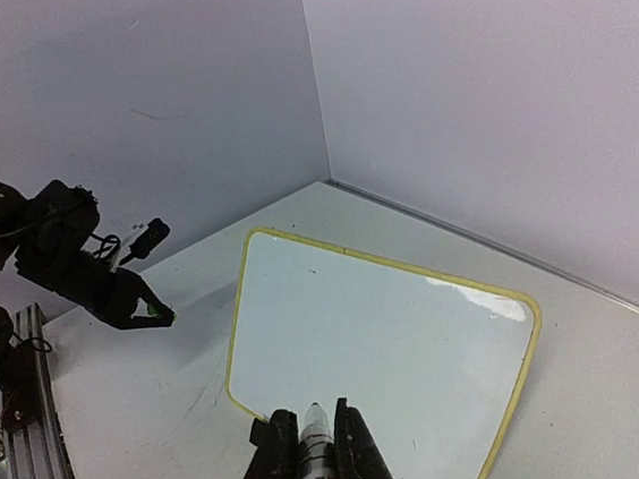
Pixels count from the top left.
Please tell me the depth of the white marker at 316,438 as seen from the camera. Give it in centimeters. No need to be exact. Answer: approximately 8 centimeters
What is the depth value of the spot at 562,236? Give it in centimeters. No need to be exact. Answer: approximately 54 centimeters
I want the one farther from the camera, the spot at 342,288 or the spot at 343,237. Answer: the spot at 343,237
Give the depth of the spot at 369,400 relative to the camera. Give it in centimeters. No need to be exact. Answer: approximately 32 centimeters
